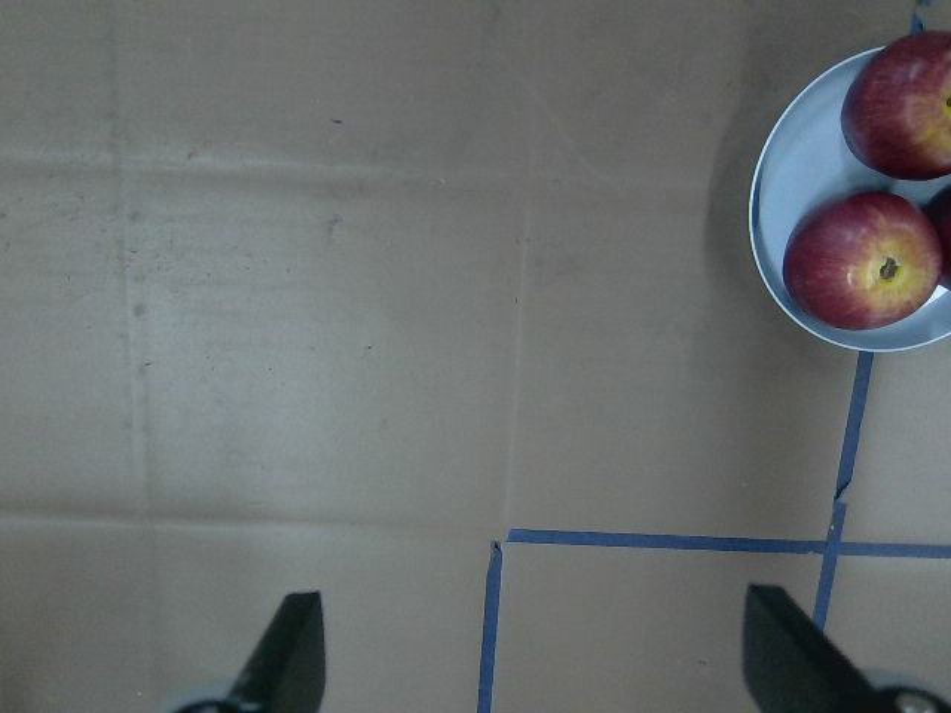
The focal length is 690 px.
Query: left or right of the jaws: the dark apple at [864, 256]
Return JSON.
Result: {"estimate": "right"}
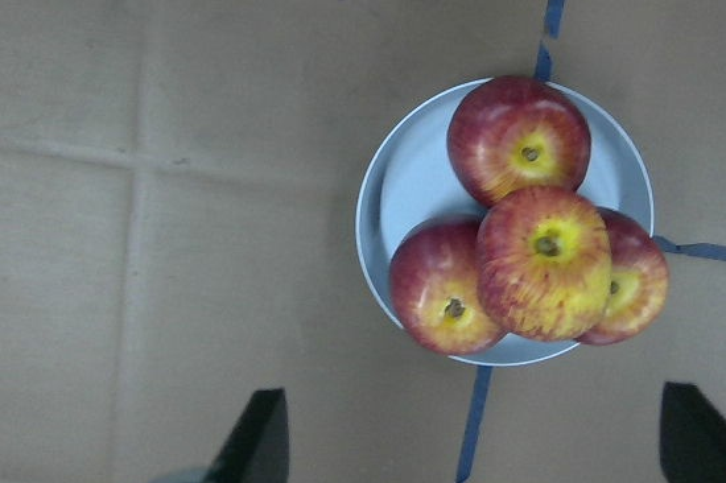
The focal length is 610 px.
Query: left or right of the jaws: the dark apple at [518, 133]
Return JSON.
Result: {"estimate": "right"}
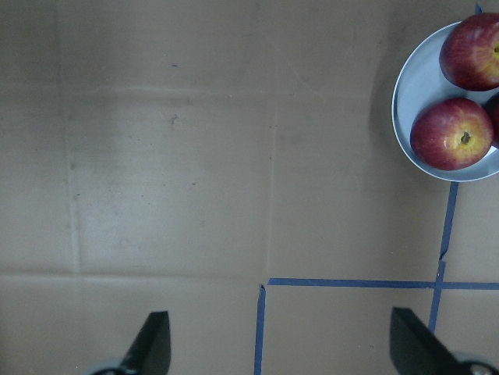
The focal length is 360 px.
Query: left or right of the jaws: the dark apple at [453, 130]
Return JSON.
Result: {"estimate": "right"}
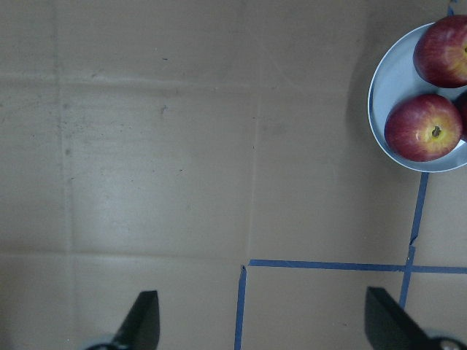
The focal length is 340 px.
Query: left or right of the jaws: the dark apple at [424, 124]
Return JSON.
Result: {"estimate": "right"}
